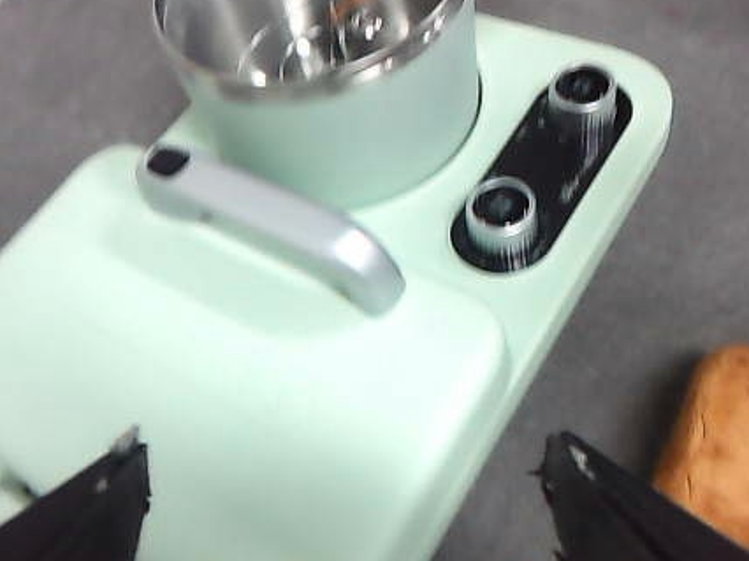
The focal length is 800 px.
Distance from the claw tips to the grey handle @ (189, 185) is estimated at 25.9 centimeters.
The distance between the lens and the potato @ (728, 463) is 32.8 centimeters.
For a straight-on approach to the potato @ (728, 463), shift the end effector 15.4 centimeters to the right and 11.8 centimeters down.
The estimated depth of the knob @ (501, 215) from the camera is 37.9 centimeters.
To center on the knob @ (501, 215), the arm must translate right.
